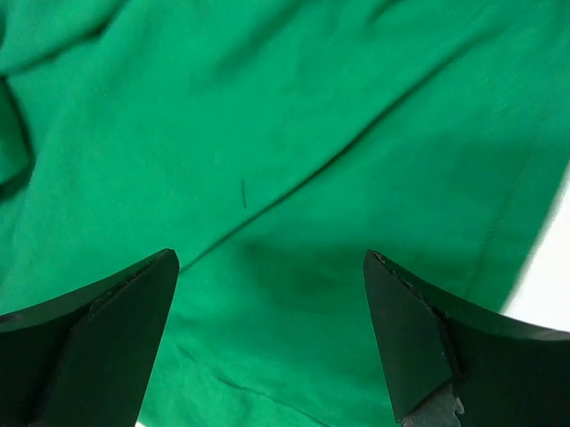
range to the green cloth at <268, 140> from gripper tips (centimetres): 5.9
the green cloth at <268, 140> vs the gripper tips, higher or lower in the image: higher
